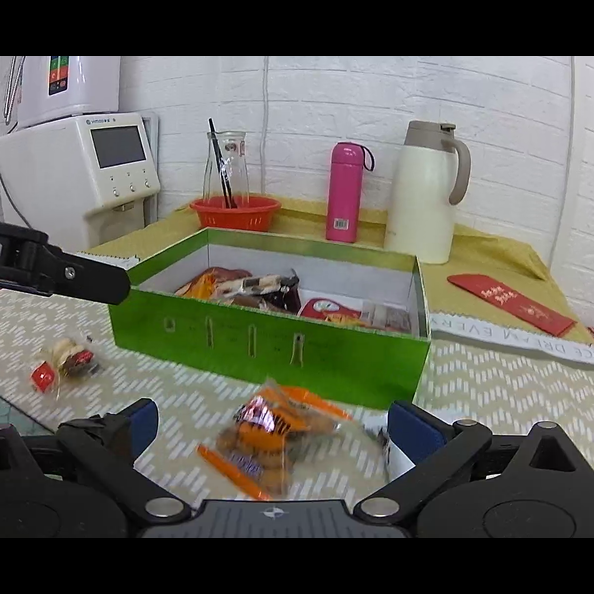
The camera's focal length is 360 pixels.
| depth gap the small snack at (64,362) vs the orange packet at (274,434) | 68 millimetres |
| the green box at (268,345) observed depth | 275 millimetres |
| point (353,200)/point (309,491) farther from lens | point (353,200) |
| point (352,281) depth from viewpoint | 453 millimetres |
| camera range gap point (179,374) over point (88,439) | 228 millimetres |
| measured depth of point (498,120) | 598 millimetres |
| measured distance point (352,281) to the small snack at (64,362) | 334 millimetres |
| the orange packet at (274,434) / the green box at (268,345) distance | 89 millimetres |
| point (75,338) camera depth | 333 millimetres |
